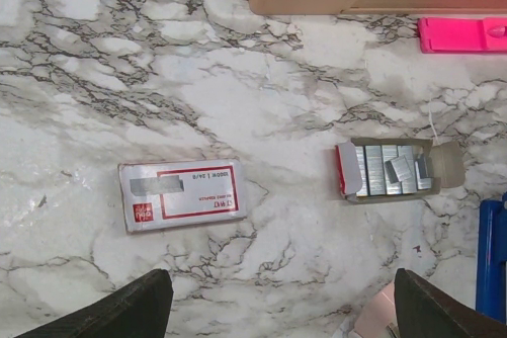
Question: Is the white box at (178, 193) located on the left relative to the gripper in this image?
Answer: yes

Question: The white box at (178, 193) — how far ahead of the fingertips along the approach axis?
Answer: approximately 0.091 metres

